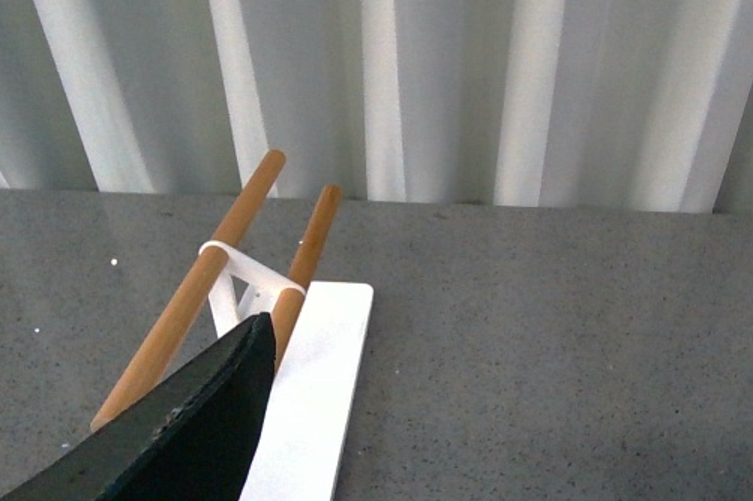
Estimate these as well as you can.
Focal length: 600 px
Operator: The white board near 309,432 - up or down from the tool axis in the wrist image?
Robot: Down.
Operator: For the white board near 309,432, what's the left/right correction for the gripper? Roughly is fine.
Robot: 0.11 m to the left.
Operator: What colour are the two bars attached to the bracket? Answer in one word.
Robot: brown
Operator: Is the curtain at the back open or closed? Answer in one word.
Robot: closed
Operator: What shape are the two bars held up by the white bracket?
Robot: long, round rods
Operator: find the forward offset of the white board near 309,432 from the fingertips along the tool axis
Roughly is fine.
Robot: 0.19 m.
